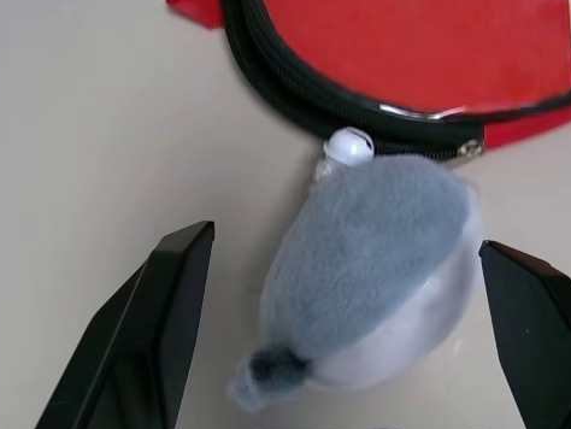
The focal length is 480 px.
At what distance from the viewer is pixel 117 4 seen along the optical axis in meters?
0.26

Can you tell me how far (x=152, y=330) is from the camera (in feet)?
0.27

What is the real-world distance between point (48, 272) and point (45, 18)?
13.7 centimetres

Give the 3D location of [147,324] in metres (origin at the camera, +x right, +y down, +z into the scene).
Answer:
(-0.024, 0.019, 0.084)

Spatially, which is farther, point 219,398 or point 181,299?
point 219,398

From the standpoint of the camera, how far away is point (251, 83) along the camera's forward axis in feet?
0.78

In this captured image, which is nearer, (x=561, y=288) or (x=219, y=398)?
(x=561, y=288)

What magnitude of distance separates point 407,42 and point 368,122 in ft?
0.18

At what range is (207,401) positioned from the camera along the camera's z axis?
214mm

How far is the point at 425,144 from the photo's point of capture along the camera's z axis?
0.725ft

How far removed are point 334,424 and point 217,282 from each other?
8.2 centimetres

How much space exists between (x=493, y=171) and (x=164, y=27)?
0.606 ft

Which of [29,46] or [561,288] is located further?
[29,46]

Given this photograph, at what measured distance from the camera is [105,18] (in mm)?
260

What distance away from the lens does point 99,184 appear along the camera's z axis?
23.5 cm

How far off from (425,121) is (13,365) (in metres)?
0.22

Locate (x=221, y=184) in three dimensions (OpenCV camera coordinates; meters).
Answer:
(-0.031, -0.014, 0.232)

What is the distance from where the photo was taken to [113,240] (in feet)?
0.75

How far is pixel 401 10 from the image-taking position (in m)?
0.25

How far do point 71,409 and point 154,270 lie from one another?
0.110 ft

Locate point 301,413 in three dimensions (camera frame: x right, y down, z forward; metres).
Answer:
(0.007, 0.089, 0.210)
